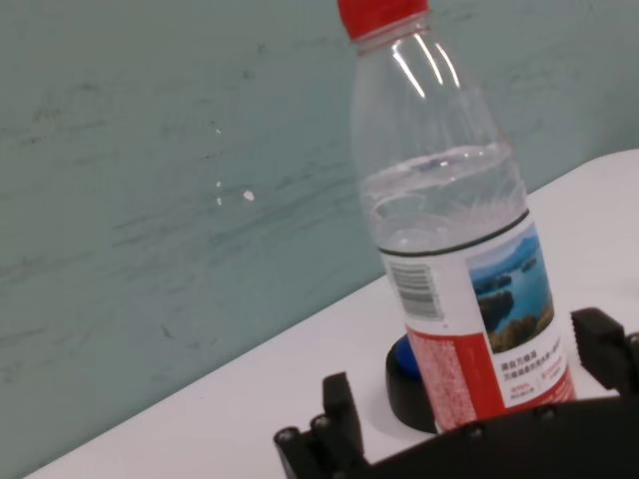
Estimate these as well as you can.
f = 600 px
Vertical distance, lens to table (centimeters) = 21
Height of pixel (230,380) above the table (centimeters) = 0
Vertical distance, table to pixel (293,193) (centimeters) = 11
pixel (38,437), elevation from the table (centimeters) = 2
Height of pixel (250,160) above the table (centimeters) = 15
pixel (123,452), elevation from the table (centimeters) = 0
